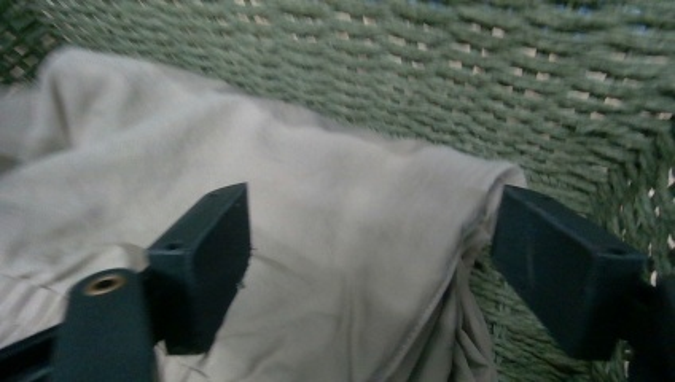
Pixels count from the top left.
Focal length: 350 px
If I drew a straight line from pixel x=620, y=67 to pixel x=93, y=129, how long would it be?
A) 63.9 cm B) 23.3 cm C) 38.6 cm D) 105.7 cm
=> B
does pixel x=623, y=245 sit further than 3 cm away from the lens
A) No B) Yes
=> B
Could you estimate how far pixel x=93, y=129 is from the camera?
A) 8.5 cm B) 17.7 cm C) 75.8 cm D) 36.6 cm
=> B
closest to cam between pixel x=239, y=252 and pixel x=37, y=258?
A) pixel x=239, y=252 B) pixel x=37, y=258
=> A
